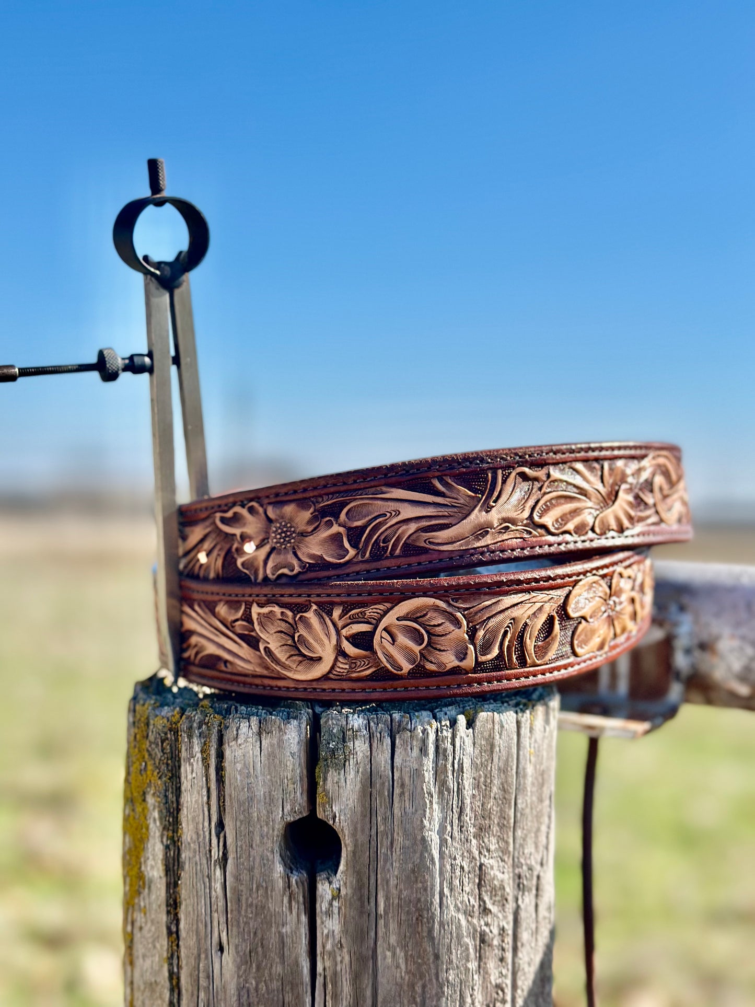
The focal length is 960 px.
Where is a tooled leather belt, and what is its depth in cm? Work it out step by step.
Pixel: (430, 528)
Edge pixels: (184, 612), (687, 532)
Size in the image = √((687 - 184)² + (612 - 532)²) = 509 px
True size ≈ 17.0 cm
Depth = focal length · true size / size in the image = 960 · 17.0 / 509 = 32.1 cm
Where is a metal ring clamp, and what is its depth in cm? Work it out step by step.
Pixel: (148, 264)
Edge pixels: (115, 222), (205, 255)
Size in the image = √((205 - 115)² + (255 - 222)²) = 96 px
True size ≈ 3.4 cm
Depth = focal length · true size / size in the image = 960 · 3.4 / 96 = 34.0 cm
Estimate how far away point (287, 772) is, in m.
0.303
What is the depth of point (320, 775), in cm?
30.1
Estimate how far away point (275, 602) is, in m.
0.320
